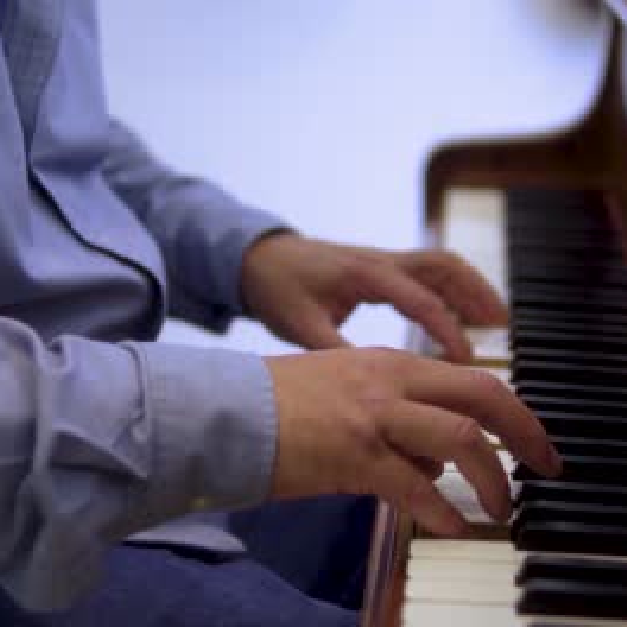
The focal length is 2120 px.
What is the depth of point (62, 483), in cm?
91.3
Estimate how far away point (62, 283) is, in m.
1.12
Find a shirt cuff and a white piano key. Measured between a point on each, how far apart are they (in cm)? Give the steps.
Shirt cuff: pixel (207, 428), depth ≈ 93.7 cm
White piano key: pixel (518, 556), depth ≈ 98.3 cm
Offset across the image ≈ 15.4 cm
Depth offset = 98.3 − 93.7 = 4.6 cm
Total distance = √(offset across the image² + depth offset²) = √(15.4² + 4.6²) = 16.1 cm
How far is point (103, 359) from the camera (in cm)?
93.6
